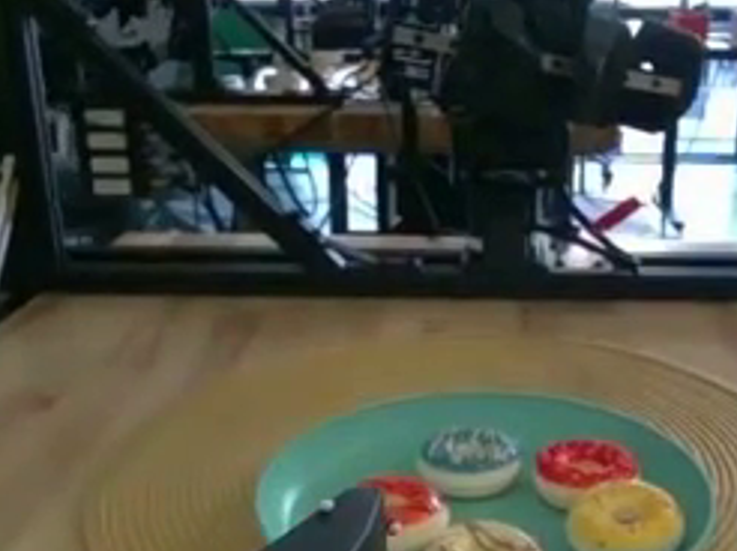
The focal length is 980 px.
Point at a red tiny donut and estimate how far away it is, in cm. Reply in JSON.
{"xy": [576, 465], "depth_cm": 45.2}
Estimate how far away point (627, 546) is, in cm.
39.7
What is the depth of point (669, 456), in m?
0.455
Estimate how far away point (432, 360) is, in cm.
64.1
